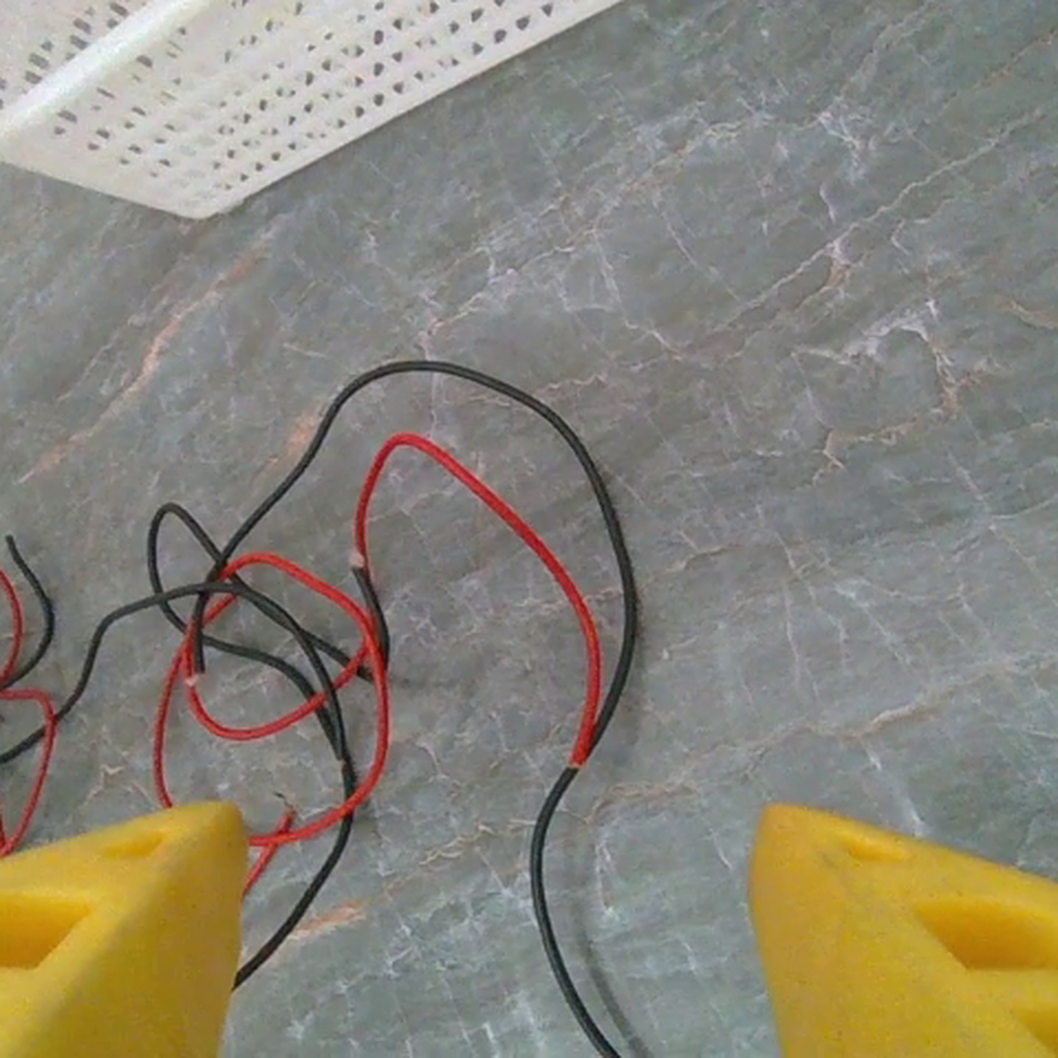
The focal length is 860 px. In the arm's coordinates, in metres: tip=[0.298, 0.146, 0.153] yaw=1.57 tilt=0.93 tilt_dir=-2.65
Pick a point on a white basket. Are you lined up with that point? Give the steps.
White basket: pixel (168, 104)
Where the gripper would land, going straight down: (806, 830)
Error right in the picture ≈ -0.168 m
Error up in the picture ≈ 0.235 m
Picture right, in the arm's axes = (cos(yaw), sin(yaw)) = (cos(1.57), sin(1.57)) = (0.001, 1.000)
Picture up, in the arm's axes = (-sin(yaw), cos(yaw)) = (-1.000, 0.001)
Move = error right × picture right + error up × picture up = -0.168 × (0.001, 1.000) + 0.235 × (-1.000, 0.001) = (-0.235, -0.168) m
Target = tip + move = (0.298, 0.146) + (-0.235, -0.168) = (0.063, -0.022) m
Length of the move = √((-0.235)² + (-0.168)²) = 0.289 m
Lined up (within 0.02 m)? 0.289 ≥ 0.02, so no
